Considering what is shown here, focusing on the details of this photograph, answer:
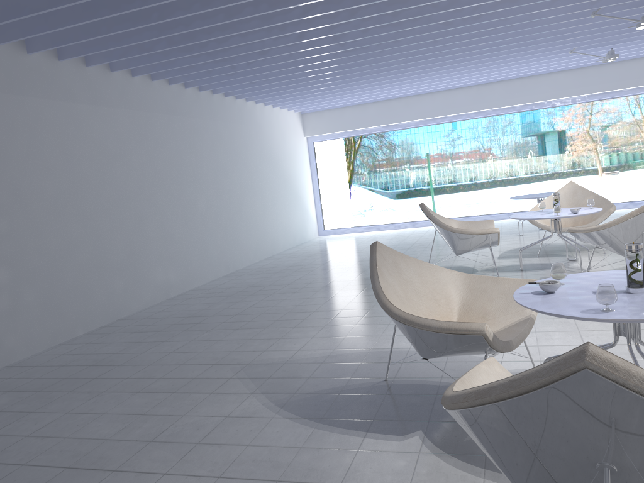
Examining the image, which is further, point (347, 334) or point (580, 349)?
point (347, 334)

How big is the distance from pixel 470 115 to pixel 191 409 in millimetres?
8557

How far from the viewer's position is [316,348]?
12.3 ft

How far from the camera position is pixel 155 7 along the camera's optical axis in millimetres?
4260

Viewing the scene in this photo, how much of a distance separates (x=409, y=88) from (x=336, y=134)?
1932 millimetres

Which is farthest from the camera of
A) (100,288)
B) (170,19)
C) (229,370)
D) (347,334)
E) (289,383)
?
(100,288)

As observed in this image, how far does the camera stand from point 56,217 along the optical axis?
4.84 metres

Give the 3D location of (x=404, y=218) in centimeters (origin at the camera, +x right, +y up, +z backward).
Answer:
(184, 51, -1242)

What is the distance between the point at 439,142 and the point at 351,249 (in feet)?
14.9

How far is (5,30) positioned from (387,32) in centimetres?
331

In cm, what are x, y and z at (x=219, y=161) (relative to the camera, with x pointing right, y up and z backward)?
(-141, 109, -767)

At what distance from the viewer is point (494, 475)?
1969 millimetres

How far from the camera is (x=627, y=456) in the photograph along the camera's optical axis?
42.0 inches

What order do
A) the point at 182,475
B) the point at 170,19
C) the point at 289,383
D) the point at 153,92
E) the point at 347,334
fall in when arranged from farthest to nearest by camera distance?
the point at 153,92 > the point at 170,19 > the point at 347,334 > the point at 289,383 > the point at 182,475

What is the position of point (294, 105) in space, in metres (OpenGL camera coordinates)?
(-0.48, 2.40, -9.87)

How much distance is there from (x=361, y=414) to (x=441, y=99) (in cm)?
846

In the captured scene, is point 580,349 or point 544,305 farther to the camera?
point 544,305

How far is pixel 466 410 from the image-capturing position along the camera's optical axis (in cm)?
129

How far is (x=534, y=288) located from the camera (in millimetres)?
2401

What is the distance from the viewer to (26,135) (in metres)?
4.61

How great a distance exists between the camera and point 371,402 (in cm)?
273

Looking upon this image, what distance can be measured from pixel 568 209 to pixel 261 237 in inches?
186

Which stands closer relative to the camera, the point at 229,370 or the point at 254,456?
the point at 254,456
